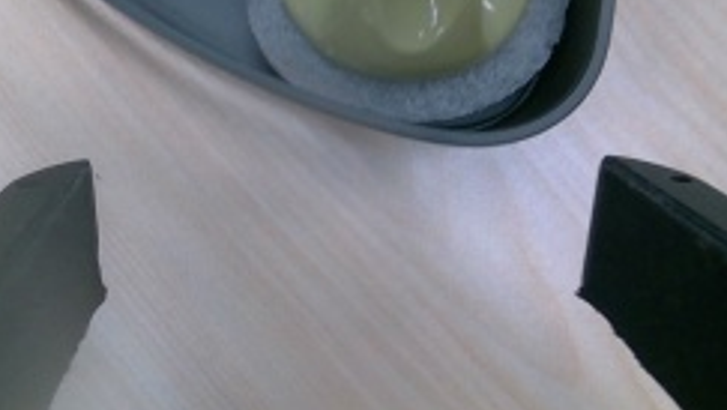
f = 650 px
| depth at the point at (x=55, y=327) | 7.9 centimetres |
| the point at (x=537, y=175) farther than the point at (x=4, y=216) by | 11.5 centimetres |
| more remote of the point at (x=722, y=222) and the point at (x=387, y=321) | the point at (x=387, y=321) |
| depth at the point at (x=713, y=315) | 8.0 centimetres |
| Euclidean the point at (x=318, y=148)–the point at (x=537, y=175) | 6.2 centimetres |
